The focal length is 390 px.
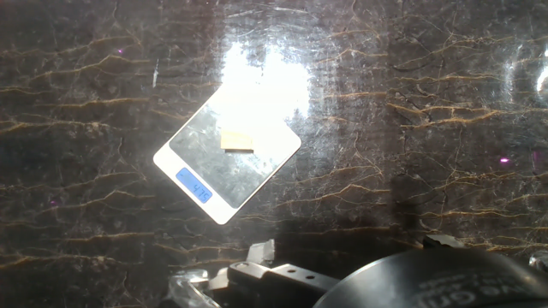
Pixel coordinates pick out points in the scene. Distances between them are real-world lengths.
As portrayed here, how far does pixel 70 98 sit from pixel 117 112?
0.174 ft

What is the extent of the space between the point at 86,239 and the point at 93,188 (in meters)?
0.057

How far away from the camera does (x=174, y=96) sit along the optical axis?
422 millimetres

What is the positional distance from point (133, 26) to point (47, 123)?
0.142 m

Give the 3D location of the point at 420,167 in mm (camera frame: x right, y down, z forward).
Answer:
(153, 12, 422)

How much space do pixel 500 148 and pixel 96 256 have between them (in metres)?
0.456

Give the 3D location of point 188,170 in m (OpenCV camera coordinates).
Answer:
(-0.097, 0.015, 0.414)

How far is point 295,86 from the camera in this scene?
16.58 inches

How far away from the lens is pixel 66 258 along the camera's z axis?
16.91 inches

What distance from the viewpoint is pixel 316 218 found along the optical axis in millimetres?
424

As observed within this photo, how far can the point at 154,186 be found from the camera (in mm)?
425

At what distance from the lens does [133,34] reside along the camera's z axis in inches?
16.58

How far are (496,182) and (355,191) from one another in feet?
0.496

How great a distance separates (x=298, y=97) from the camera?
0.421 m

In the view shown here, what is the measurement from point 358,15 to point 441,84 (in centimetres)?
11.6

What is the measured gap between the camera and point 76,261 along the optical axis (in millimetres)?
430

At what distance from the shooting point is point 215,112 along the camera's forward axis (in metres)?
0.417

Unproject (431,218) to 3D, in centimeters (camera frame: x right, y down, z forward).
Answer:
(16.5, 6.8, 42.4)
